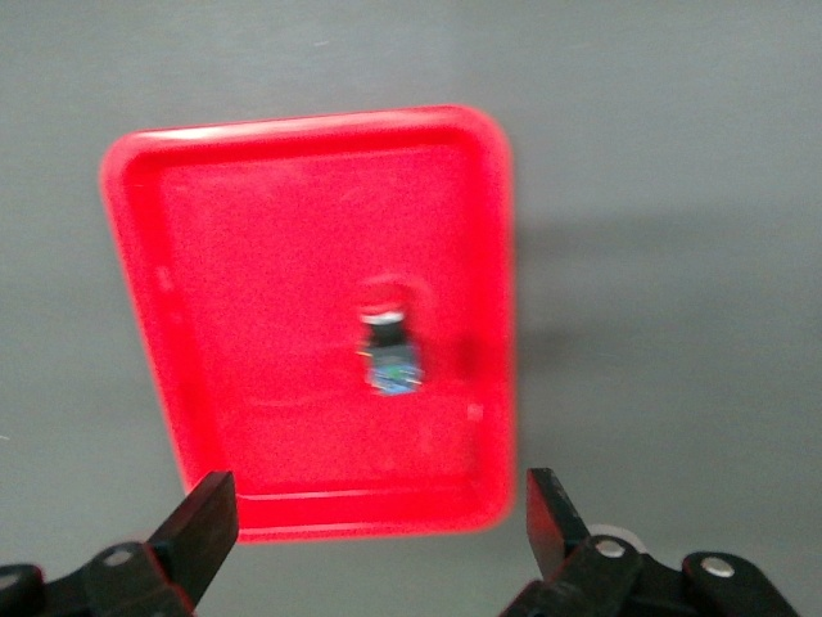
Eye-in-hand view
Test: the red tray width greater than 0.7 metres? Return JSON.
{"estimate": false}

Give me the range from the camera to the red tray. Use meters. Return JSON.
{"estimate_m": 0.365}

